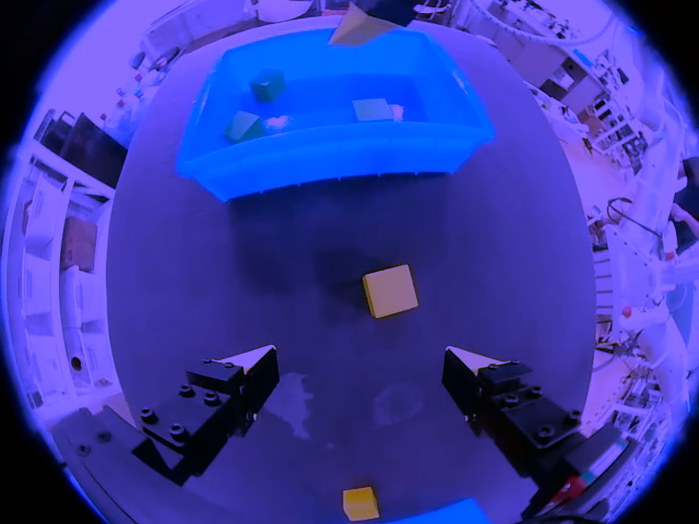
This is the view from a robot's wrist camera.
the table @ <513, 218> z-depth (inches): 7.9
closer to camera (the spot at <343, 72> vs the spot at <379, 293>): spot at <379, 293>
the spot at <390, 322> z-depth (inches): 7.1
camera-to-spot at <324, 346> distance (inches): 6.9
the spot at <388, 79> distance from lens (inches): 8.1
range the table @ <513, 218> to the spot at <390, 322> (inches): 6.7
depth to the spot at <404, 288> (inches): 6.0
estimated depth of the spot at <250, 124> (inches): 6.1
